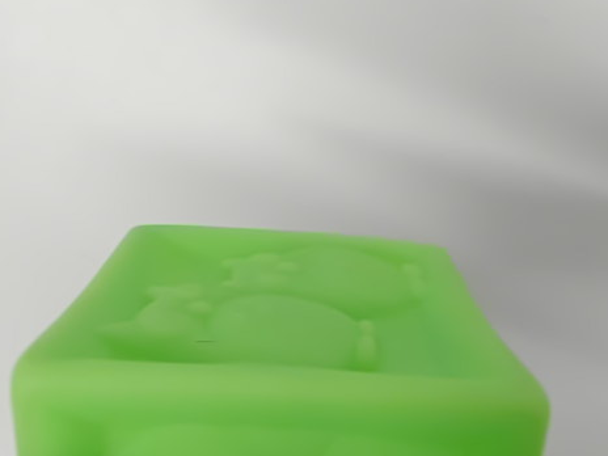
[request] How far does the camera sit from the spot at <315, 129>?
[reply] In camera coordinates, the spot at <315, 129> has a depth of 263mm.
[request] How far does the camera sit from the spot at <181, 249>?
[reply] In camera coordinates, the spot at <181, 249> has a depth of 98mm.
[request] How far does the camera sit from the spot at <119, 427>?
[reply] In camera coordinates, the spot at <119, 427> has a depth of 70mm.
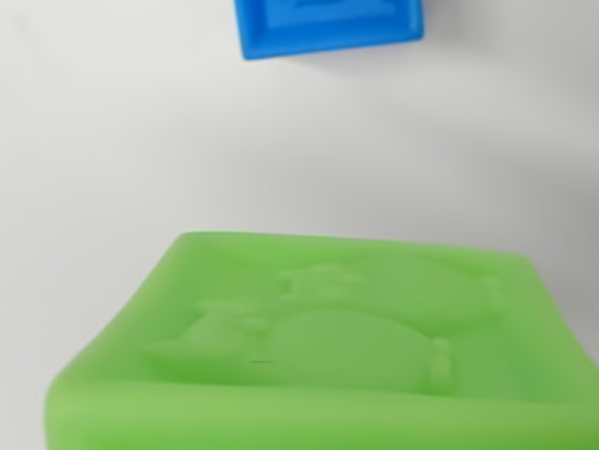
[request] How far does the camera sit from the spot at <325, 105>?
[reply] In camera coordinates, the spot at <325, 105> has a depth of 272mm.
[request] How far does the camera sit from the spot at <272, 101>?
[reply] In camera coordinates, the spot at <272, 101> has a depth of 274mm.
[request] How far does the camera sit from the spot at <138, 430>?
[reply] In camera coordinates, the spot at <138, 430> has a depth of 71mm.
